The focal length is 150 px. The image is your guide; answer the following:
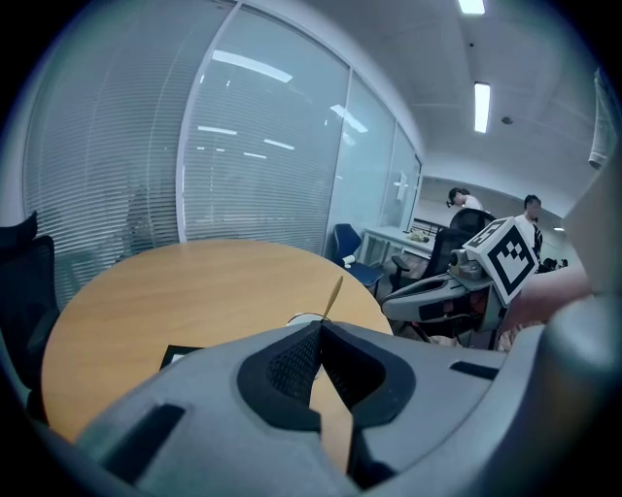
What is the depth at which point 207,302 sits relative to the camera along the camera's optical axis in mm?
308

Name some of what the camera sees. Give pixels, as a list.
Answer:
- spoon [333, 292]

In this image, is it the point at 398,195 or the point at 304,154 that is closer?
the point at 304,154

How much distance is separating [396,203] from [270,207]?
7.009 feet

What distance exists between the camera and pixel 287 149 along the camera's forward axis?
0.834 m

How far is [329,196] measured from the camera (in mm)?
1214

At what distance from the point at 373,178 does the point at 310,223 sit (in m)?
1.018

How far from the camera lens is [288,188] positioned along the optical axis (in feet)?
3.100

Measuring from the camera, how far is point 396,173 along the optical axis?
75.01 inches

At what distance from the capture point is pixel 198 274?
1.326 feet

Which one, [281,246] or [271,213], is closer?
[281,246]

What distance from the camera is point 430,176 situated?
279.7 cm

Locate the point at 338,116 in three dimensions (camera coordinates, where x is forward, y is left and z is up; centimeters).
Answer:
(96.7, -19.9, 109.0)

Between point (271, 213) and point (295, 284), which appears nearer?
point (295, 284)

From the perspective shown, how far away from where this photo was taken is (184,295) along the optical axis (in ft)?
0.992

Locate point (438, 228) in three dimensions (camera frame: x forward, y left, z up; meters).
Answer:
(3.048, -3.130, 0.503)

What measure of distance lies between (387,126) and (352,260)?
1743mm

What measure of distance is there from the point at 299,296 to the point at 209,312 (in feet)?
0.770
